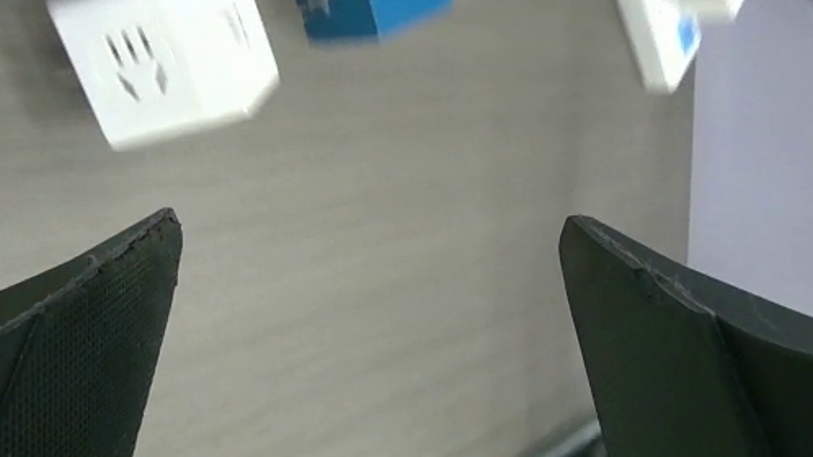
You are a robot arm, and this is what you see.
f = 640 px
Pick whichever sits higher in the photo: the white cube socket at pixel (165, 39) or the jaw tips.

the white cube socket at pixel (165, 39)

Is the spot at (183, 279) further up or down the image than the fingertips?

down

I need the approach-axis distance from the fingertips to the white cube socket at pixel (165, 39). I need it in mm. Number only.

98

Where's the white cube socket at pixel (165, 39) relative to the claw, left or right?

left

